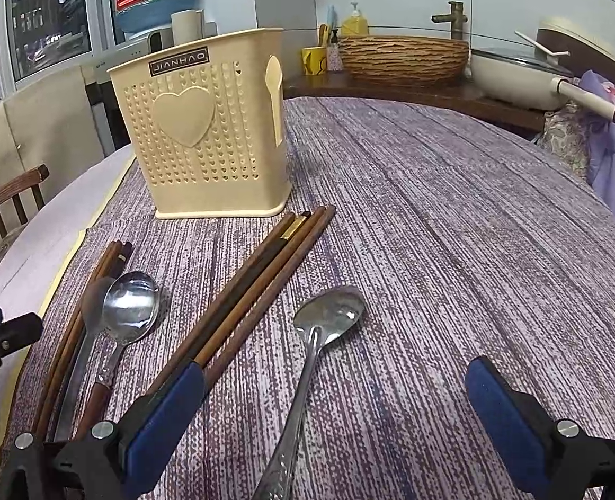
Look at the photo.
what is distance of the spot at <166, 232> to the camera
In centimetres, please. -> 27.7 cm.
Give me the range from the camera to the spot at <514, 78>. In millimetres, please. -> 548 mm.
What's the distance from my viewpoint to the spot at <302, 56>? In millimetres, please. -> 1027 mm.
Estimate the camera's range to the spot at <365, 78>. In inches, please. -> 31.0 in.
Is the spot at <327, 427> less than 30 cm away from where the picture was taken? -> Yes.
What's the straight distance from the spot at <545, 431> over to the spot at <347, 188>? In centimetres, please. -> 27.2 cm.
